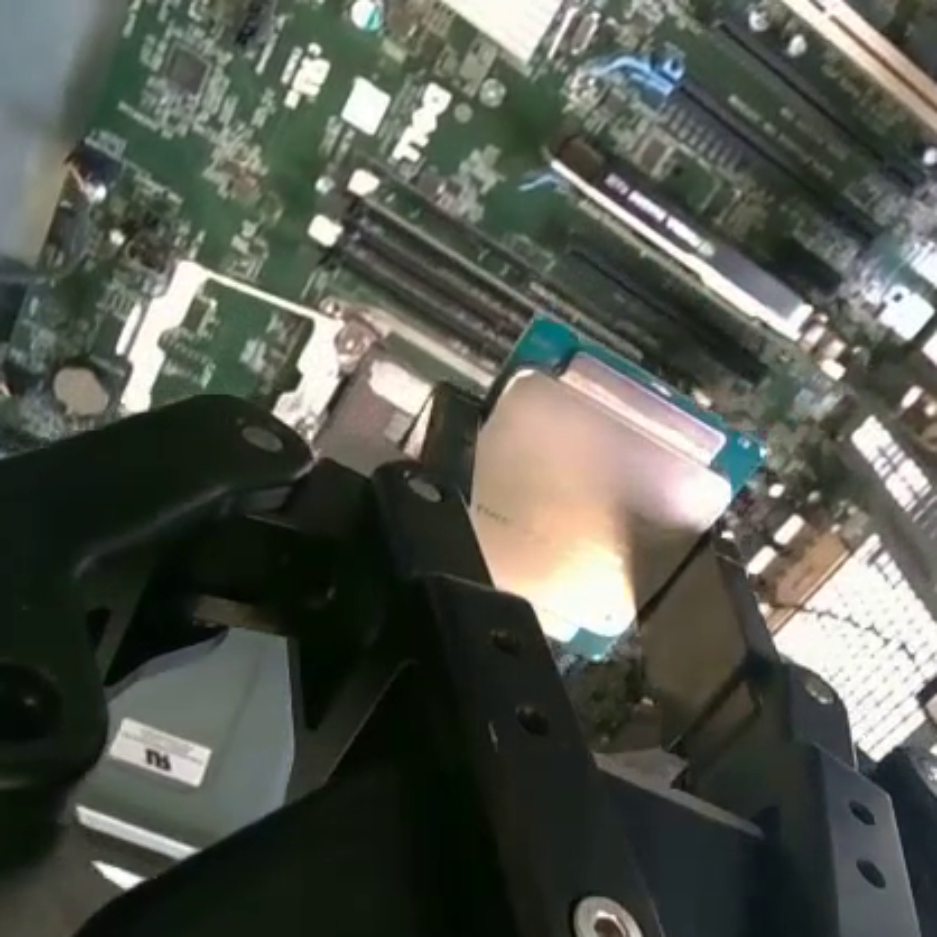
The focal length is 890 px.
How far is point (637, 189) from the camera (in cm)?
24.1
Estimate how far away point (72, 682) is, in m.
0.065
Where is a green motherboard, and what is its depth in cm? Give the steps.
Location: (449, 146)
Edges: (54, 220), (933, 220)
Apparent span = 933 - 54 = 879 px
Physical span ≈ 30.9 cm
Depth = focal length * physical span / apparent span = 890 * 30.9 / 879 = 31.3 cm
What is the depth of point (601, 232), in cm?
31.3
